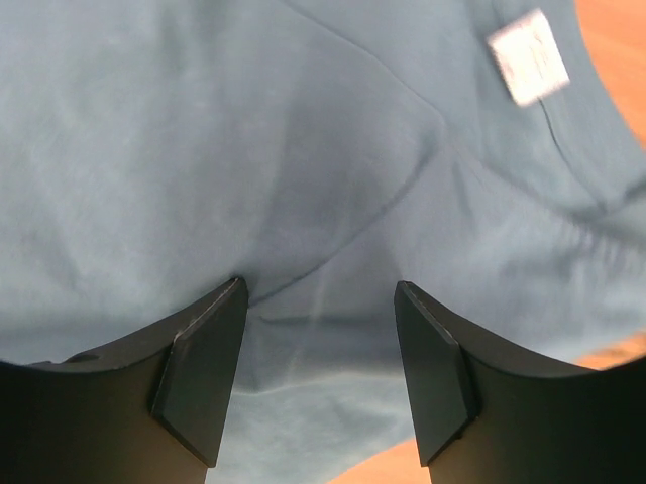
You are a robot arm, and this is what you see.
Q1. Can you tell me if the small white label is right or left of the cloth @ (326, 151) in this shot?
A1. Right.

Q2. fingertips past the cloth @ (326, 151) after moving the gripper 5 cm forward?
A2. Yes.

